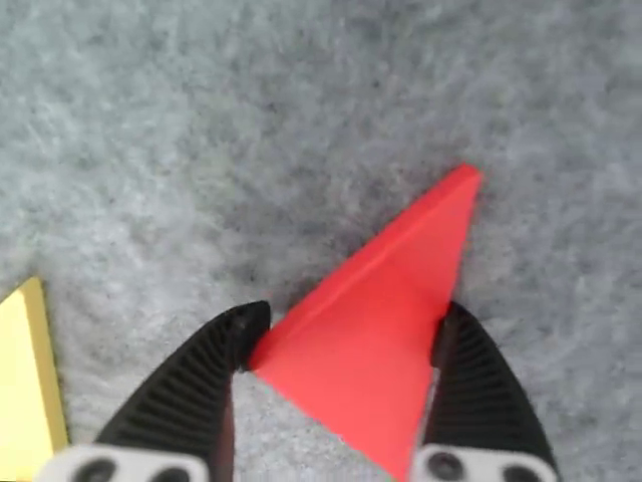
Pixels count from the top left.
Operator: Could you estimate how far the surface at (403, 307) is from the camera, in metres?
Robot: 0.113 m.
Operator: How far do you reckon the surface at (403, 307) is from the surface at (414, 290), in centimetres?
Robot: 0.5 cm.
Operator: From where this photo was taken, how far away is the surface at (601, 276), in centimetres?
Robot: 11.3 cm.
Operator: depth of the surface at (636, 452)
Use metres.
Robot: 0.134 m.
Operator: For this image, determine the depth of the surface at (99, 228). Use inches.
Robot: 4.6 in.
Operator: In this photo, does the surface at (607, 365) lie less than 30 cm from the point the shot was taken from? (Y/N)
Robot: Y.
